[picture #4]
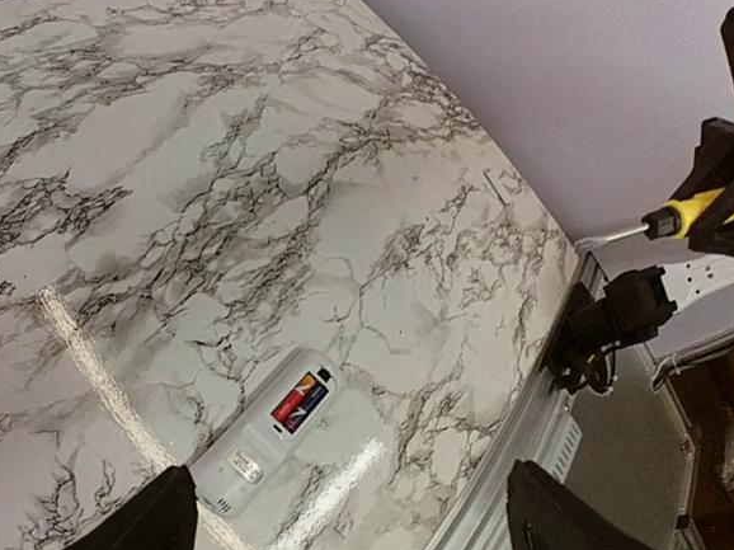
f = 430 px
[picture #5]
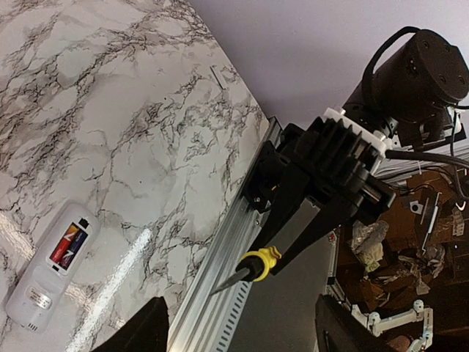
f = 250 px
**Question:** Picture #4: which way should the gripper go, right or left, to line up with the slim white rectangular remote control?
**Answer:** Left.

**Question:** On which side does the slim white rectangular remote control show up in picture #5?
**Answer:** Left.

